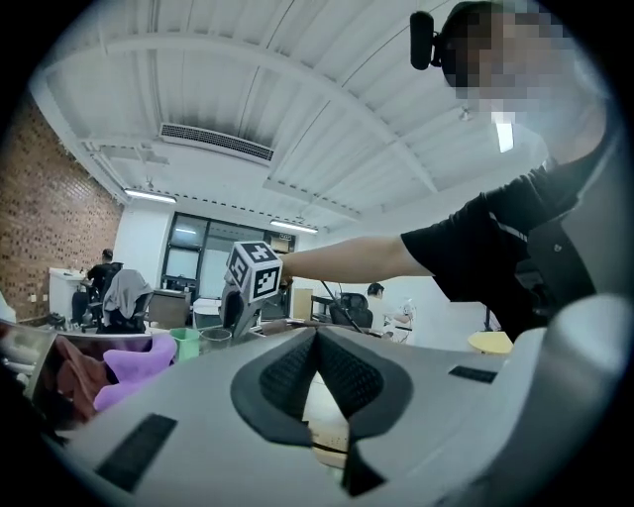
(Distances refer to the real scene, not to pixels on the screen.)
| d(the spot at pixel (448, 190), the spot at pixel (313, 213)) | 367 cm |
| viewer distance to the spot at pixel (302, 313) | 464 cm |
| depth offset the spot at pixel (277, 199) relative to the spot at pixel (242, 138) | 175 cm |
